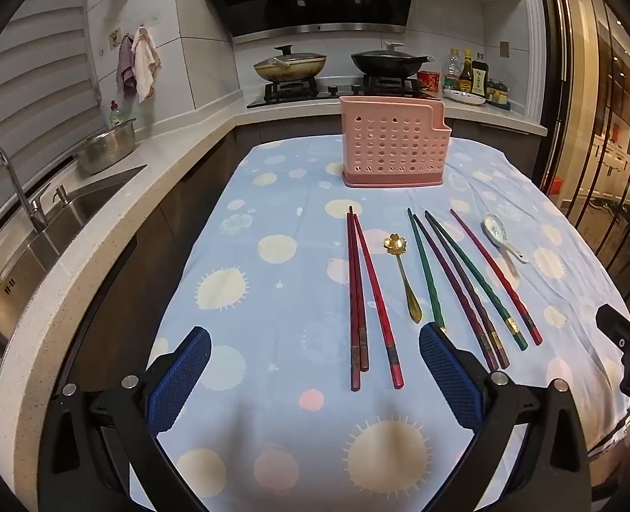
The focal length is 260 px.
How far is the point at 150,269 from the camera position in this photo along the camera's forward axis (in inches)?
15.92

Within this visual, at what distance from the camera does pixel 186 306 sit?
0.857 feet

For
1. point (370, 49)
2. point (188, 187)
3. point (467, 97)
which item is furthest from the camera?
point (370, 49)

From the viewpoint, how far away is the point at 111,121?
67.2cm

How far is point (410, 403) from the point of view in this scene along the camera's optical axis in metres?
0.172

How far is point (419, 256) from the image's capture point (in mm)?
289

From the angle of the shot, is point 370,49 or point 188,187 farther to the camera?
point 370,49

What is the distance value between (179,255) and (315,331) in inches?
16.30

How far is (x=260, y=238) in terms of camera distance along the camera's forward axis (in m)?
0.336

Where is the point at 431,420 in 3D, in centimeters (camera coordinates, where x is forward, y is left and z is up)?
(15.7, -9.2, -13.1)

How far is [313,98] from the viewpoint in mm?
826

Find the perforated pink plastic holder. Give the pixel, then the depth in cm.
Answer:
(391, 146), 36.5 cm

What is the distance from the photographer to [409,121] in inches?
13.16

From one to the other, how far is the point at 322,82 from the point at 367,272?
1285 millimetres

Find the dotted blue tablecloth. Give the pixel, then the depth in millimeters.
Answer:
[237,297], 267 millimeters

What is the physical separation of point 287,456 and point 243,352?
0.104 meters

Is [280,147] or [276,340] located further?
[280,147]

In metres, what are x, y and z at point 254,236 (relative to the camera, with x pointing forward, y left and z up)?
(0.340, 0.082, 0.027)

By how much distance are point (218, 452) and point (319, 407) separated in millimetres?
93
